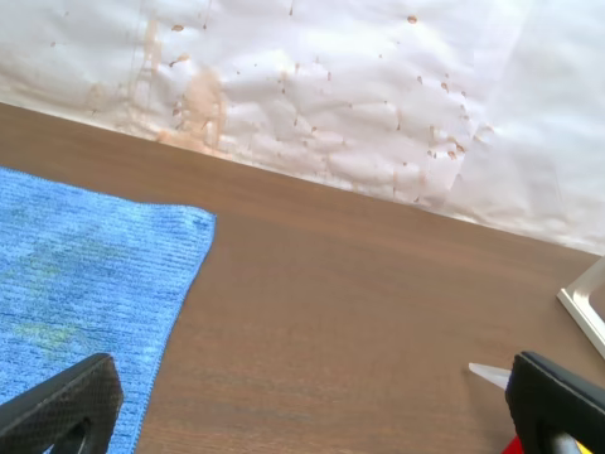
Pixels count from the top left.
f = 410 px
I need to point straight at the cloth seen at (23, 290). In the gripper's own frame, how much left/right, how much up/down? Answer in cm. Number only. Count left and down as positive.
[22.4, 10.5]
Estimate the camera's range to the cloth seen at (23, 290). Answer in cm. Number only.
30.6
